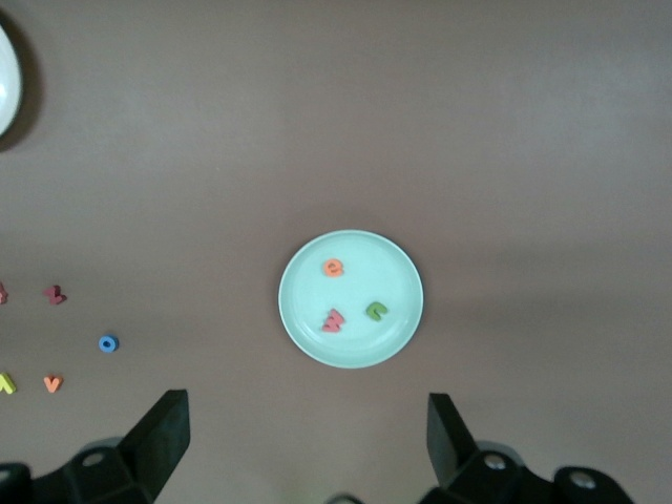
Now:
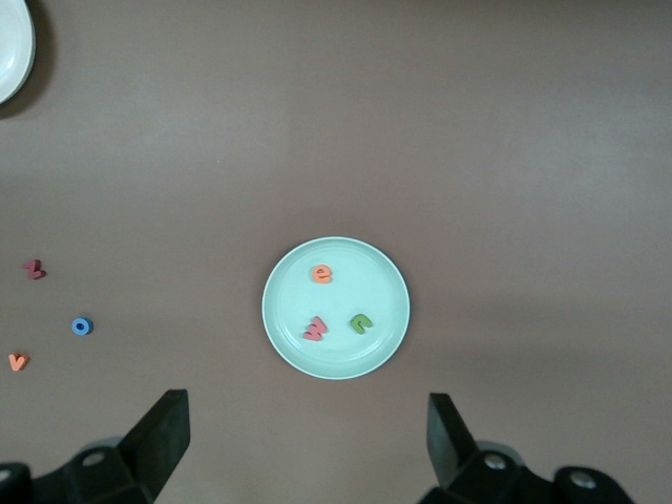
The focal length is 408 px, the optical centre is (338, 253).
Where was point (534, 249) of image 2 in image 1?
[540, 219]
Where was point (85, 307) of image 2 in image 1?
[109, 325]
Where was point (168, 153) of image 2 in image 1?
[168, 167]
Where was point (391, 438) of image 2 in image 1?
[417, 416]
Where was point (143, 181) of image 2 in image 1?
[147, 197]
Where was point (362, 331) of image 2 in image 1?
[379, 318]
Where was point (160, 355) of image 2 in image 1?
[186, 362]
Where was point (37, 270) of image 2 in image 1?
[57, 295]
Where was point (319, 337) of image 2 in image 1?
[338, 329]
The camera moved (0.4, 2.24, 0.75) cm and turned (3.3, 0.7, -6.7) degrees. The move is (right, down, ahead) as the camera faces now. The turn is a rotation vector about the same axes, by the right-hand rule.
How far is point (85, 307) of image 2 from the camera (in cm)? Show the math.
In image 1: (109, 325)
Lens distortion: small
With the camera's turn undone = (109, 325) rotated by (-3.3, -0.7, 6.7) degrees = (92, 322)
Disparity in y = 322 - 307 = 15 px
Pixels from centre = 322 - 253 = 69 px
Depth = (focal length × move down - pixels from centre × move ahead) / disparity = (408 × 2.24 - 69 × 0.75) / 15 = (913.92 - 51.75) / 15 = 862.17 / 15 = 57.5 cm
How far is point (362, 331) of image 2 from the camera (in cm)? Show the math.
In image 1: (379, 318)
Lens distortion: small
With the camera's turn undone = (379, 318) rotated by (-3.3, -0.7, 6.7) degrees = (365, 346)
Disparity in y = 346 - 331 = 15 px
Pixels from centre = 346 - 253 = 93 px
Depth = (focal length × move down - pixels from centre × move ahead) / disparity = (408 × 2.24 - 93 × 0.75) / 15 = (913.92 - 69.75) / 15 = 844.17 / 15 = 56.3 cm
